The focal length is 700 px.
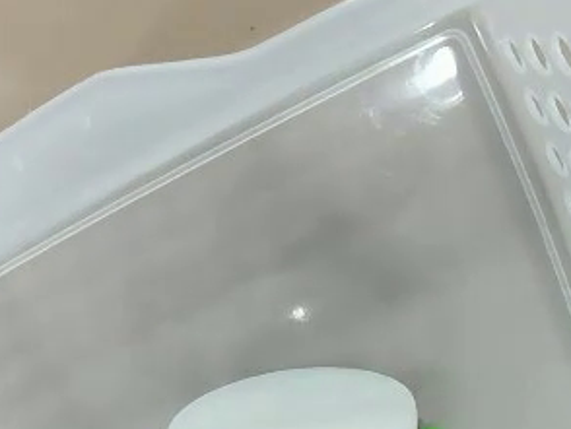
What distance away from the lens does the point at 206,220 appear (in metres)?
0.16

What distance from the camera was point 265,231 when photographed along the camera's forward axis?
0.16 m

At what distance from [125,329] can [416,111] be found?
0.09m

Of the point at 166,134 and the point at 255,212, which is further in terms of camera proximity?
the point at 255,212

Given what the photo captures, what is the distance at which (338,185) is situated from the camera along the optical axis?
0.513 ft

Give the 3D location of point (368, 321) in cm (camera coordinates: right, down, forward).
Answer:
(2.0, 2.5, 16.5)

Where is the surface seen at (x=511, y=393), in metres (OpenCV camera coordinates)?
(0.059, 0.046, 0.172)

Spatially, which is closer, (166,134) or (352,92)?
(166,134)

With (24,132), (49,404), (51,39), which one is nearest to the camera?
(24,132)

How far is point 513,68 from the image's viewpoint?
141 mm

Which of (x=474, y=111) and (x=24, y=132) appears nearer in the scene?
(x=24, y=132)

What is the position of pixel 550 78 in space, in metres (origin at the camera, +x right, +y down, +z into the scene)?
(0.049, -0.026, 0.124)

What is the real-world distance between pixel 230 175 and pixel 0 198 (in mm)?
78

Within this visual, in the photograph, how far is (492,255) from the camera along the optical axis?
162mm

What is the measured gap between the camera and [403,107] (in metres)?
0.15

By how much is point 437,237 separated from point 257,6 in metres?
0.07

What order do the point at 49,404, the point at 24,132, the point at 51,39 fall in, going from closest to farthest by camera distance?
the point at 24,132
the point at 51,39
the point at 49,404

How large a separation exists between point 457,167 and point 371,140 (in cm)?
2.1

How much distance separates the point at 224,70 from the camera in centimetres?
7.8

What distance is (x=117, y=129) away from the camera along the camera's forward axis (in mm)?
79

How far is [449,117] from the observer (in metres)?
0.15

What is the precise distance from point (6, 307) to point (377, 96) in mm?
101

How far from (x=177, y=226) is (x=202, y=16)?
47 mm
